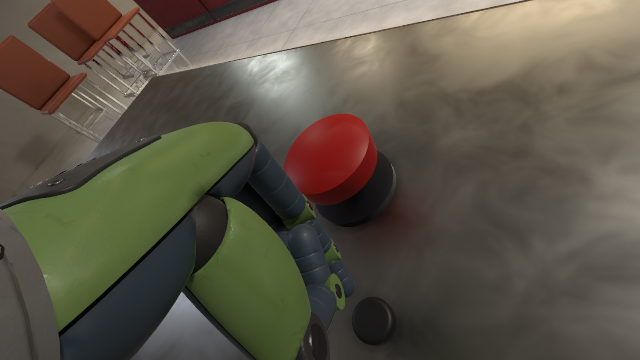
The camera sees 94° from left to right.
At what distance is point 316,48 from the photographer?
1.706 feet

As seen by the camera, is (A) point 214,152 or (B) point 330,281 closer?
(A) point 214,152

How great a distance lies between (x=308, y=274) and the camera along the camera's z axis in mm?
139

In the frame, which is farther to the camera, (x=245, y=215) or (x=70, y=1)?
(x=70, y=1)

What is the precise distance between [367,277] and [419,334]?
0.194 feet

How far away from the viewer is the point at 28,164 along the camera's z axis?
495.2 centimetres

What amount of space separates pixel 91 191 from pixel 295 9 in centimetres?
320.9

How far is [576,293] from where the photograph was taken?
185 millimetres

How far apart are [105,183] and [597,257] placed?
25.7 cm

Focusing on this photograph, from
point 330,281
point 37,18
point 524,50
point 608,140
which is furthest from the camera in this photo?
point 37,18

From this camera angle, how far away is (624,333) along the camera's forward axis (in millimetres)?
167

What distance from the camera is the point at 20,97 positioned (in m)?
2.413

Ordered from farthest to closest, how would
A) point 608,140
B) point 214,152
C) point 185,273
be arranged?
point 608,140 → point 214,152 → point 185,273

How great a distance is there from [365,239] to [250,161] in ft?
0.630

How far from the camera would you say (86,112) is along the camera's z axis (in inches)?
212.80

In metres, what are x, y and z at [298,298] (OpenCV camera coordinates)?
(-0.007, 0.036, 0.092)

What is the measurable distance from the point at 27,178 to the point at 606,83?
6.913 metres

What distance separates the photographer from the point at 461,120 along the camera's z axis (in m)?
0.293

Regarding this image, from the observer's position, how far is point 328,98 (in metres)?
0.425

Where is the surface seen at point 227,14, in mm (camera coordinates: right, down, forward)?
(-1138, -2036, 3711)

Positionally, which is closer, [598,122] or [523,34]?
[598,122]

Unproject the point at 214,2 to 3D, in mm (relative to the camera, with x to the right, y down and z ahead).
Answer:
(-1278, -2151, 3654)
